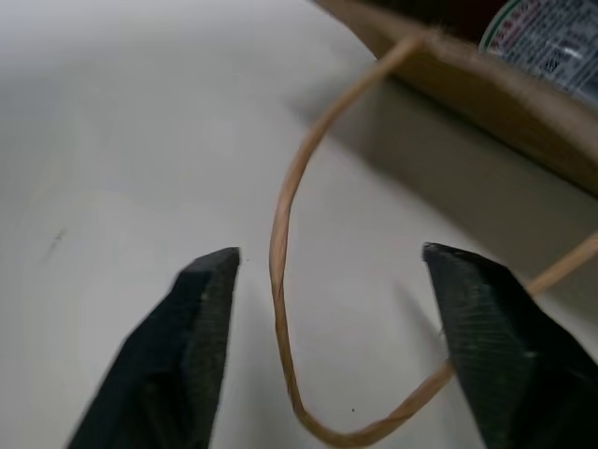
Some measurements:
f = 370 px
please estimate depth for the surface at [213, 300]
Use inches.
3.0 in.
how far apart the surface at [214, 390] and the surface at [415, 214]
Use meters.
0.120 m.
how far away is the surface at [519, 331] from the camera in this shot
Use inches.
2.5 in.
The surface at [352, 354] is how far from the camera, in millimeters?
107 mm.
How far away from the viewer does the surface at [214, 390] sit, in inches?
2.9 in.
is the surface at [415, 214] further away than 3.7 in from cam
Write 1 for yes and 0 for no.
1
